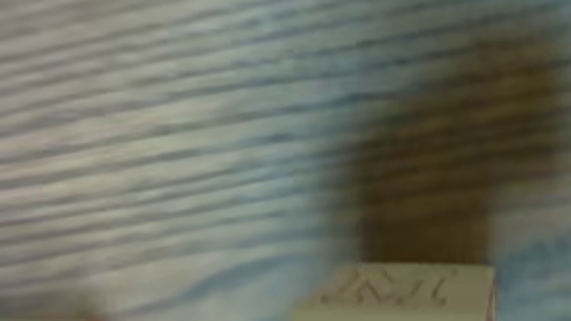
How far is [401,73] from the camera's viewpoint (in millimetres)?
125

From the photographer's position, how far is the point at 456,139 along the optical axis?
0.124 m

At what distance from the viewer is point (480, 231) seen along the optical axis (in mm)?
125

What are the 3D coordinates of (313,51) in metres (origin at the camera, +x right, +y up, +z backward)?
(0.006, 0.022, -0.129)

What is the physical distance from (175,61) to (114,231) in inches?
1.61

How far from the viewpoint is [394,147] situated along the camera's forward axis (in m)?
0.128

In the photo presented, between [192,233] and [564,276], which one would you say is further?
[192,233]

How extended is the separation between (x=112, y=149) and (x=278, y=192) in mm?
37

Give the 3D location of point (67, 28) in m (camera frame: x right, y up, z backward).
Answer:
(-0.044, 0.027, -0.144)

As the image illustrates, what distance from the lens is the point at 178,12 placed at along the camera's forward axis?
13.6cm

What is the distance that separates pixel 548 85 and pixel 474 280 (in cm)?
4.4

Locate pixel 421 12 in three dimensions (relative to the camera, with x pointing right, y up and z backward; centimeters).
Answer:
(2.6, 2.9, -12.2)

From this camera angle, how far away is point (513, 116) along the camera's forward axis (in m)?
0.120

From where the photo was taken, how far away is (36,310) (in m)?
0.159

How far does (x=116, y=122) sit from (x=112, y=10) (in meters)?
0.023

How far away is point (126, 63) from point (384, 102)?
0.055 meters

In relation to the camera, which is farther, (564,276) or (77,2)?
(77,2)

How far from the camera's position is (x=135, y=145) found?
0.474 feet

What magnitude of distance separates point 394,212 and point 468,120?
0.025 metres

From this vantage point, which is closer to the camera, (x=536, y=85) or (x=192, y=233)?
(x=536, y=85)

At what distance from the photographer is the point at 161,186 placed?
0.474 ft
